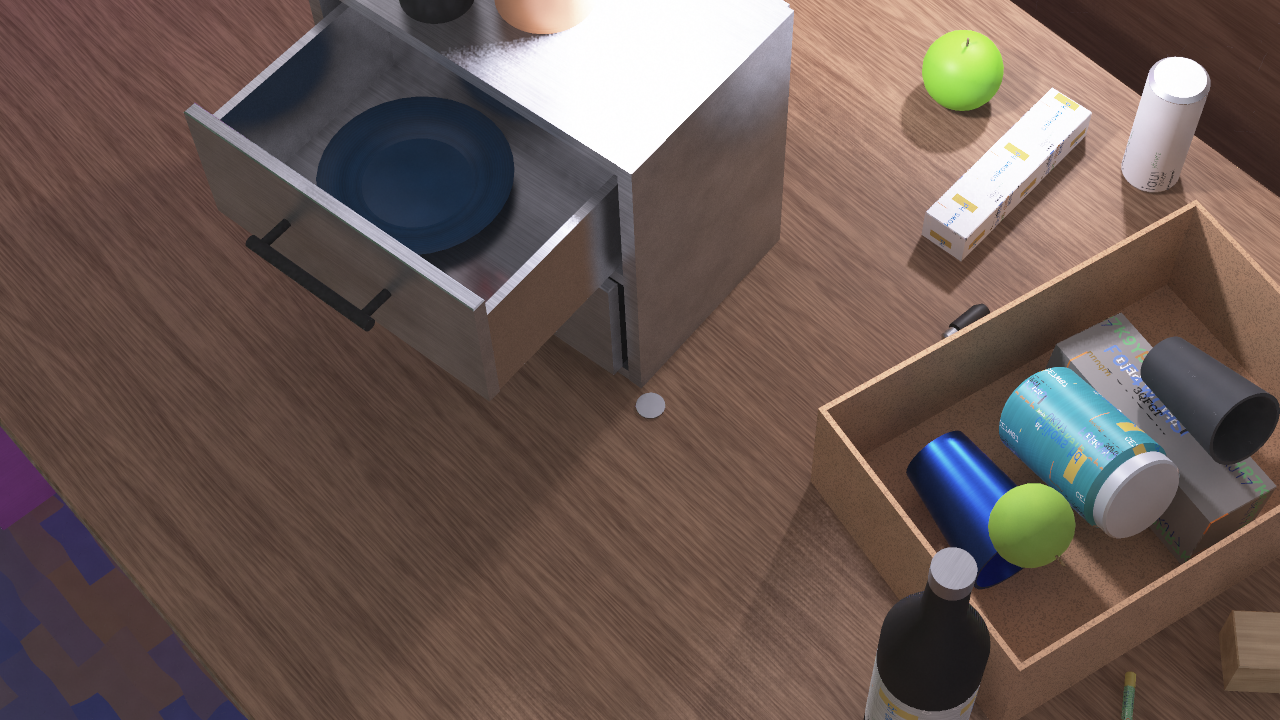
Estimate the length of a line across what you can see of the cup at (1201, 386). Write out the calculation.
Physical span: about 11.2 cm
Edges: (1158, 343), (1261, 445)
Span in pixels = sqrt((1261 - 1158)^2 + (445 - 343)^2) = 145 px
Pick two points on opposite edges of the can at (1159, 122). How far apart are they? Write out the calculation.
Physical span: about 5.2 cm
Edges: (1136, 114), (1193, 134)
Span in pixels = sqrt((1193 - 1136)^2 + (134 - 114)^2) = 60 px
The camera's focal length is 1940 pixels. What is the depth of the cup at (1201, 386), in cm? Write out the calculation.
Depth = focal length * physical span / span in pixels = 1940 * 11.2 / 145 = 149.8 cm
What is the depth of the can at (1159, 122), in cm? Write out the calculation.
Depth = focal length * physical span / span in pixels = 1940 * 5.2 / 60 = 168.1 cm
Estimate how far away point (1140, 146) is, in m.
1.731
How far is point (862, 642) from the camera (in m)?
1.549
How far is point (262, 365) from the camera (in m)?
1.701
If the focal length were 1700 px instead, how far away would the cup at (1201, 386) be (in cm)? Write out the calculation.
Depth = focal length * physical span / span in pixels = 1700 * 11.2 / 145 = 131.3 cm
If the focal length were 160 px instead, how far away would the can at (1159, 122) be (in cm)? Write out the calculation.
Depth = focal length * physical span / span in pixels = 160 * 5.2 / 60 = 13.9 cm
